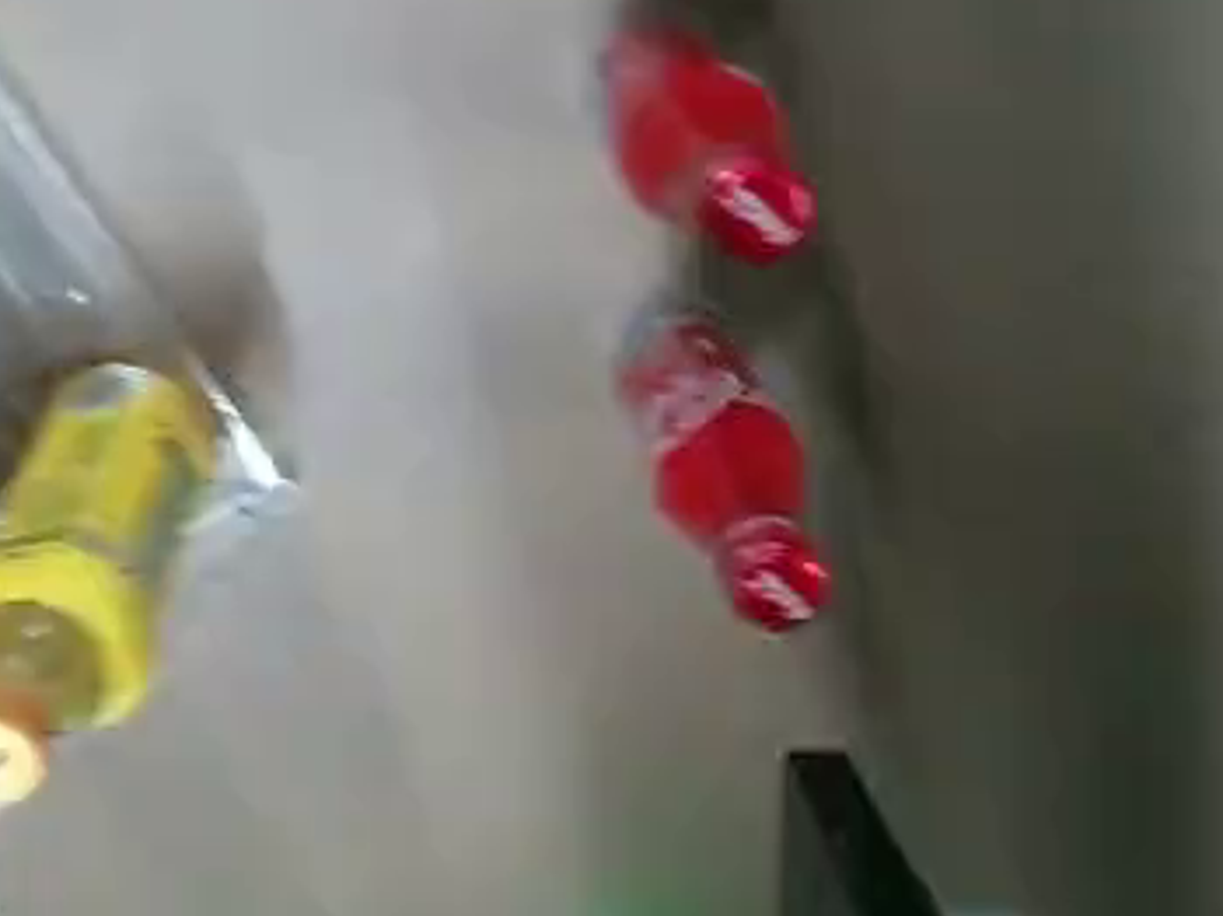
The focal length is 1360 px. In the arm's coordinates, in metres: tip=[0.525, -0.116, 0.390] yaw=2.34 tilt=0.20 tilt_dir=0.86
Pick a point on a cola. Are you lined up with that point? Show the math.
Cola: at (711, 138)
Going straight down, the gripper lands at: (435, 140)
Offset right in the picture ~ 0.077 m
Offset up in the picture ~ 0.029 m
Picture right, in the arm's axes = (cos(yaw), sin(yaw)) = (cos(2.34), sin(2.34)) = (-0.696, 0.718)
Picture up, in the arm's axes = (-sin(yaw), cos(yaw)) = (-0.718, -0.696)
Move = offset right * picture right + offset up * picture up = 0.077 * (-0.696, 0.718) + 0.029 * (-0.718, -0.696) = (-0.074, 0.035) m
Goal = tip + move = (0.525, -0.116) + (-0.074, 0.035) = (0.451, -0.081) m
Length of the move = sqrt((-0.074)**2 + 0.035**2) = 0.082 m
Lined up (within 0.02 m)? 0.082 >= 0.02, so no
